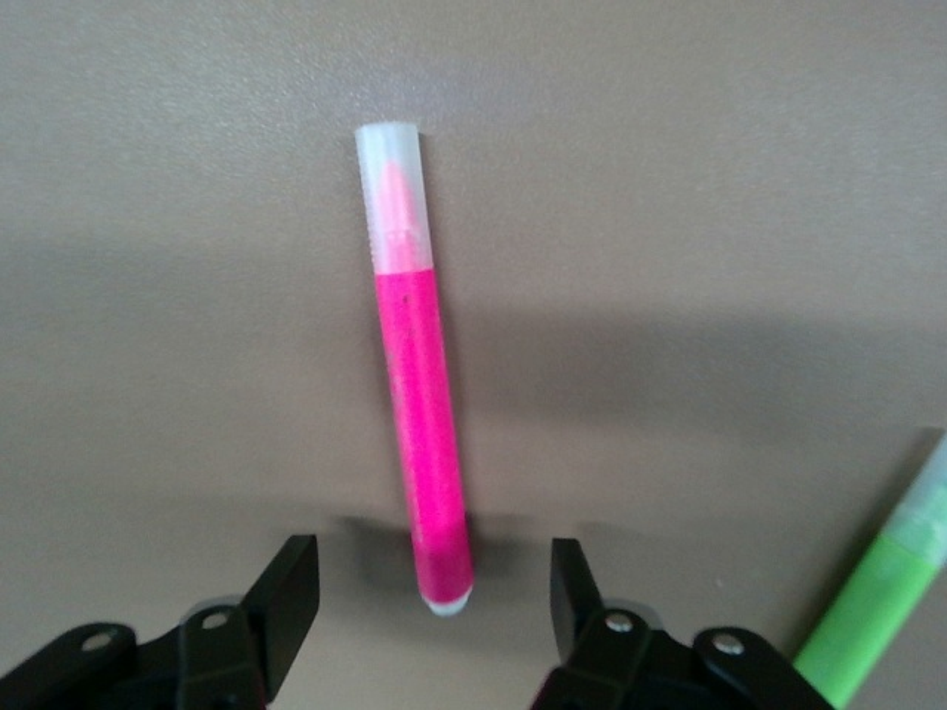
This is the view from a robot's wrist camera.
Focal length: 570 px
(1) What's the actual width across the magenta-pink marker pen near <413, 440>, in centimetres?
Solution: Just about 1.5 centimetres.
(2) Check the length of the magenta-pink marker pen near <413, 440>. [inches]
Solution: It's 5.1 inches long.
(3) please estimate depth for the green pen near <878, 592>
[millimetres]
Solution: I'd say 158 millimetres.
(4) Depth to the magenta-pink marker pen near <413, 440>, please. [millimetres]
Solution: Close to 149 millimetres.
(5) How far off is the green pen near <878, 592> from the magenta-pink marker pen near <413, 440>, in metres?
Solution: That's roughly 0.136 metres.
